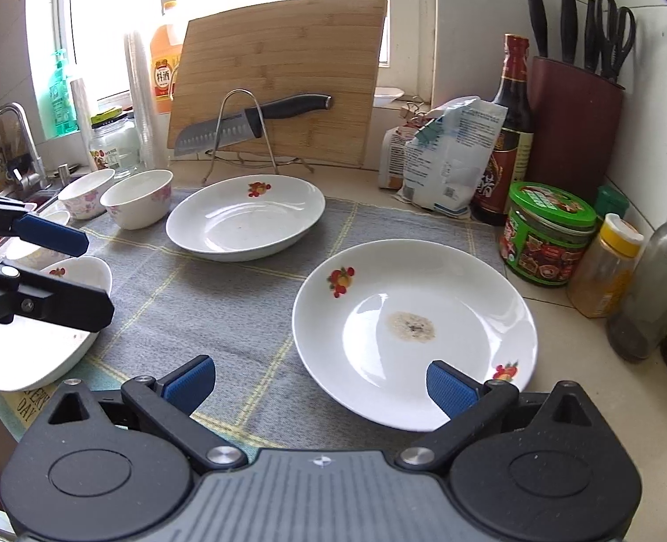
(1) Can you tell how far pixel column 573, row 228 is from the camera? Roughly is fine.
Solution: It's about 0.24 m away.
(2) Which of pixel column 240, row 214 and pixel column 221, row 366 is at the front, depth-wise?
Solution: Going with pixel column 221, row 366.
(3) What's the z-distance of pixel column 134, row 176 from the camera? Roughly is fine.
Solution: 0.41 m or so.
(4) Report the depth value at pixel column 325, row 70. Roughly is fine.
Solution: The depth is 0.37 m.
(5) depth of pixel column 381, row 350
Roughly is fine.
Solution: 0.24 m.
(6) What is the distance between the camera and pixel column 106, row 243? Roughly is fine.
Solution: It's about 0.36 m away.
